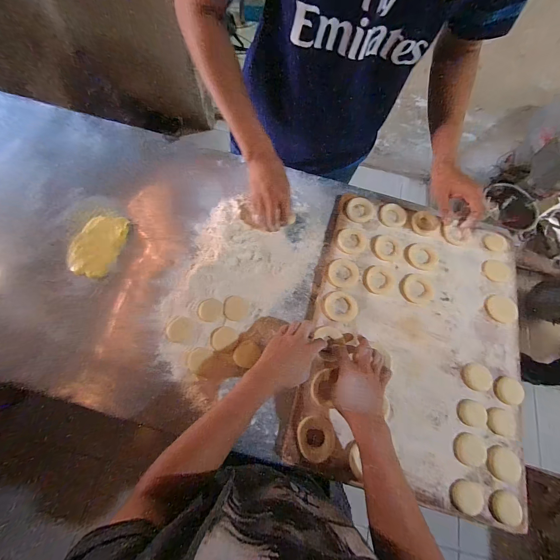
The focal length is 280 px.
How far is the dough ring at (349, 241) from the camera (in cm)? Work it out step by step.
Edges: (335, 241), (366, 241)
Real span ≈ 7.2 cm
Span in pixels = 366 - 335 = 31 px
Depth = focal length * real span / span in pixels = 280 * 7.2 / 31 = 65.0 cm
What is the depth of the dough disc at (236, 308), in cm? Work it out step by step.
Edges: (236, 295), (236, 321)
Real span ≈ 5.4 cm
Span in pixels = 321 - 295 = 26 px
Depth = focal length * real span / span in pixels = 280 * 5.4 / 26 = 58.2 cm
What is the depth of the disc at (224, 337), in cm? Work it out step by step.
Edges: (212, 347), (235, 329)
Real span ≈ 5.9 cm
Span in pixels = sqrt((235 - 212)^2 + (347 - 329)^2) = 29 px
Depth = focal length * real span / span in pixels = 280 * 5.9 / 29 = 57.0 cm
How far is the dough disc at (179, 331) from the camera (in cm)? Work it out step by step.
Edges: (165, 330), (193, 330)
Real span ≈ 5.5 cm
Span in pixels = 193 - 165 = 28 px
Depth = focal length * real span / span in pixels = 280 * 5.5 / 28 = 55.0 cm
